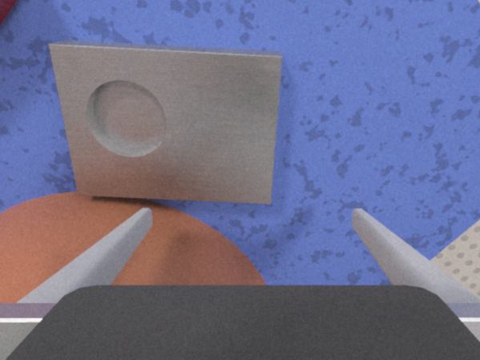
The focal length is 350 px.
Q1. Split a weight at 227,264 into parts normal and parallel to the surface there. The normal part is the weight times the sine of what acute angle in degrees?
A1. 0

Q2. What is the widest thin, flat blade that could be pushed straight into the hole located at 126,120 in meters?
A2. 0.04

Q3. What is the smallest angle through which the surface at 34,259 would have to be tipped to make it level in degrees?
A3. 90

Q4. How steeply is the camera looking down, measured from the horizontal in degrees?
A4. 62

